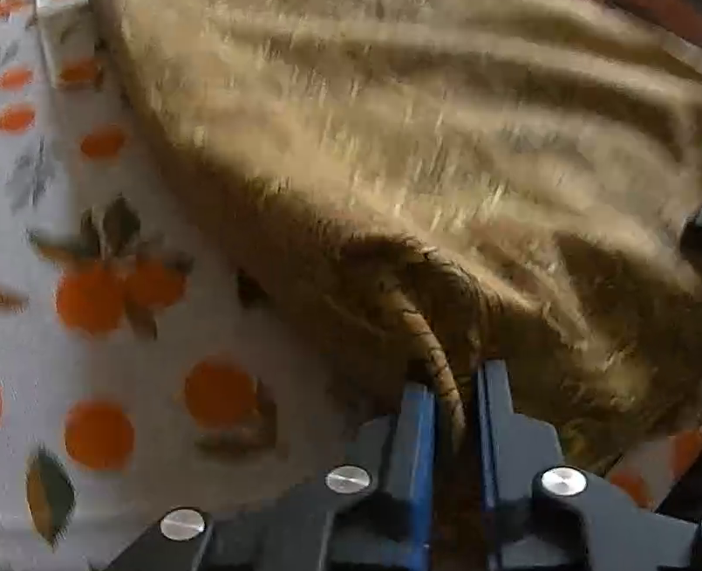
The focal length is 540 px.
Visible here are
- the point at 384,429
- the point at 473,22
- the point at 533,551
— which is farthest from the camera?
the point at 473,22

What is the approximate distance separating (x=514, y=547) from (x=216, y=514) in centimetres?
8.8

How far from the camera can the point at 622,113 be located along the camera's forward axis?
203 mm

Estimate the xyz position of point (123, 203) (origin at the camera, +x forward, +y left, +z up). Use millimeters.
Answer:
(184, 85, 28)

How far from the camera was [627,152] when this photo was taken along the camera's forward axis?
0.189 m

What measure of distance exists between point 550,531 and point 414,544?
0.020 metres

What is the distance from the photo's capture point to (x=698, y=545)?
5.8cm

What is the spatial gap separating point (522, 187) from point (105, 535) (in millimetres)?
165

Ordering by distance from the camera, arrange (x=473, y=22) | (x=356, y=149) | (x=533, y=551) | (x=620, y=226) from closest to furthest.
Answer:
(x=533, y=551) → (x=620, y=226) → (x=356, y=149) → (x=473, y=22)

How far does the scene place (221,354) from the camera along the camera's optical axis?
157 millimetres

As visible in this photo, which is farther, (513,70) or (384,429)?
(513,70)

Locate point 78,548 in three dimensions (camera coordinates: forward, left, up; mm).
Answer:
(116, 74, -68)

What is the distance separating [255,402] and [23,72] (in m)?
0.207

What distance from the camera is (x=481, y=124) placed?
7.63 inches

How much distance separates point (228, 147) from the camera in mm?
157

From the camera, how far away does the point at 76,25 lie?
24.9 centimetres

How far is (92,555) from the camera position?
0.116 m

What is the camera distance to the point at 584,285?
0.143 m

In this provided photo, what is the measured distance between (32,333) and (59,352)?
0.013m

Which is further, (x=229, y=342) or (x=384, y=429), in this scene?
(x=229, y=342)

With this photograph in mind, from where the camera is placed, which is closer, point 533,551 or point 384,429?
point 533,551

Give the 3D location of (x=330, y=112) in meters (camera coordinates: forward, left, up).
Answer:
(0.188, 0.009, 0.062)

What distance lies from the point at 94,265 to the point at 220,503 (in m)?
0.088
